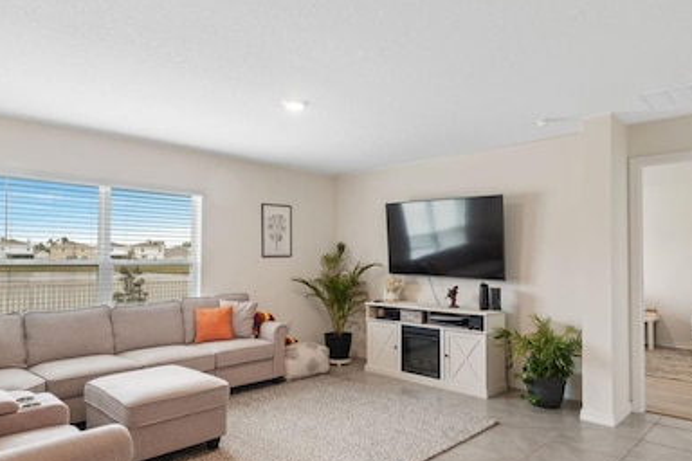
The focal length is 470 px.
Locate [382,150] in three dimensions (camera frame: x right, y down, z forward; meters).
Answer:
(0.40, -0.84, 5.09)

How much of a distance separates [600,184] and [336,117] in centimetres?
221

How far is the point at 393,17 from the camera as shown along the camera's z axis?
2.31m

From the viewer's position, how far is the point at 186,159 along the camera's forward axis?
5261 millimetres

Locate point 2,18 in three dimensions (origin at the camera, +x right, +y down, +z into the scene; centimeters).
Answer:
(-166, -102, 240)

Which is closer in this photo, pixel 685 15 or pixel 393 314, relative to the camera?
pixel 685 15

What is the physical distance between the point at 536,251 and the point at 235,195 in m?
3.40

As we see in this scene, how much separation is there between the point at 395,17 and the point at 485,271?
3.12m

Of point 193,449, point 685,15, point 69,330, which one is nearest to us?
point 685,15

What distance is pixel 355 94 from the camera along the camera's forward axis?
11.1 ft

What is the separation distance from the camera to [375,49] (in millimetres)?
2666

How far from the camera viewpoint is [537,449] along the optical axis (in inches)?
126

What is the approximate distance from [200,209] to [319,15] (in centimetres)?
350

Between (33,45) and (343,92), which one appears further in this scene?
(343,92)

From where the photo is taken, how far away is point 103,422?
3.15m

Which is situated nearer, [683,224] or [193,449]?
[193,449]

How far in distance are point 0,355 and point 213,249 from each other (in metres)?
2.22

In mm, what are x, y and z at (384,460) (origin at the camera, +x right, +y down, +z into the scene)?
(256, 1507, 3030)

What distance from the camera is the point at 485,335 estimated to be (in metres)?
4.47

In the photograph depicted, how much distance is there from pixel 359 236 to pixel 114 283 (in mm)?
2996

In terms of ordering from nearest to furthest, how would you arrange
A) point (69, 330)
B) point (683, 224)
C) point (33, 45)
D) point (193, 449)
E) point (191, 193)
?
point (33, 45)
point (193, 449)
point (69, 330)
point (191, 193)
point (683, 224)

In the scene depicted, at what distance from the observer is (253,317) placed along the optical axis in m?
5.06

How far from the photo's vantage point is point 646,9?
2208mm
